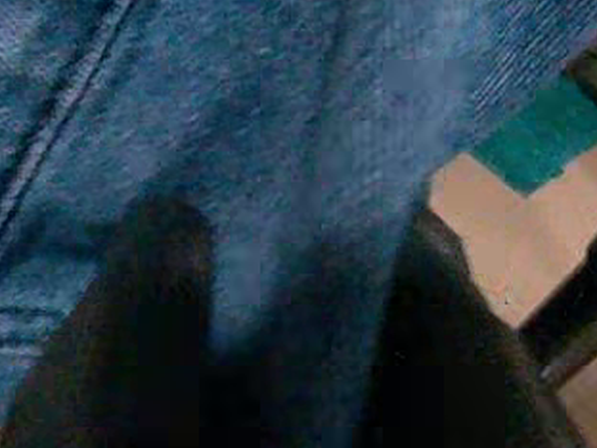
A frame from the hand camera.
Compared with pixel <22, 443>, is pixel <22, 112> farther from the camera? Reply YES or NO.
YES

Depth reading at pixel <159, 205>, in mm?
85

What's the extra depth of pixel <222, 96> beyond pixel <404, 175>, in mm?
30

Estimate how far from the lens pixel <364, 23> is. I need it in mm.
70

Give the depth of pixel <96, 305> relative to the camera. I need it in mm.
68

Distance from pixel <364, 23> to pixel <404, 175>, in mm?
15

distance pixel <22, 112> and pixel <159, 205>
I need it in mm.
26

